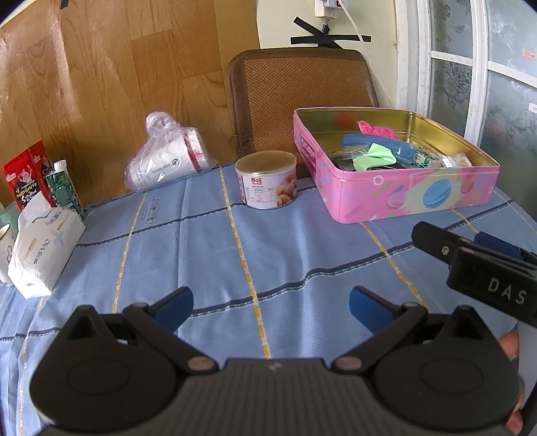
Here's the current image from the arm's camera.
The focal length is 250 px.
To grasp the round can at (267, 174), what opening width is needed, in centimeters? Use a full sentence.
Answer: The breadth of the round can at (267, 174) is about 7.5 cm.
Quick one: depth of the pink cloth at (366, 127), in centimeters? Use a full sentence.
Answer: The depth of the pink cloth at (366, 127) is 42.7 cm.
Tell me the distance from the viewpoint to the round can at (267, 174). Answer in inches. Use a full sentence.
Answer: Measured from the camera, the round can at (267, 174) is 11.7 in away.
